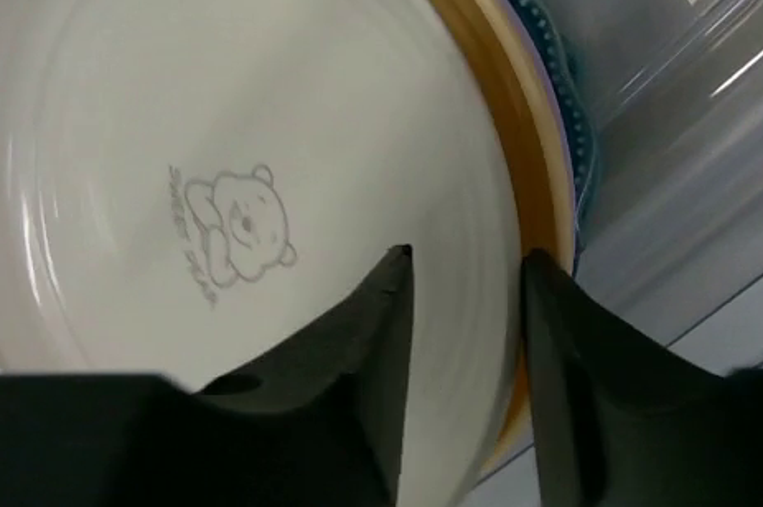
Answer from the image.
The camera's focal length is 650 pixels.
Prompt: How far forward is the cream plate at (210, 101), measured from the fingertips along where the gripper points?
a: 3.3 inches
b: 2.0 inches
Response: b

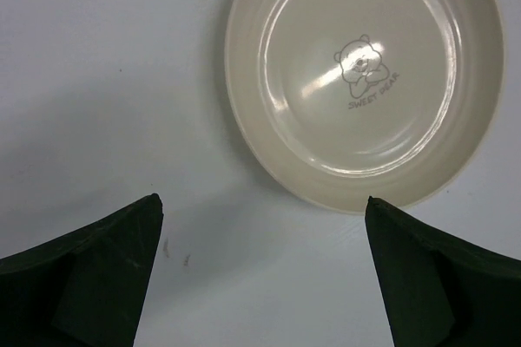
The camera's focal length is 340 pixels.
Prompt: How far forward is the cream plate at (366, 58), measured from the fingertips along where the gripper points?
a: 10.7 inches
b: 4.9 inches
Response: b

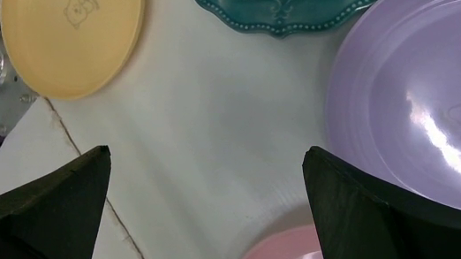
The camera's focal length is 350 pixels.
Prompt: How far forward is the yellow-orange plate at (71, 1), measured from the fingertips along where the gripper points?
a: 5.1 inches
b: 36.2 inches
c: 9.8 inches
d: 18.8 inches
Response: c

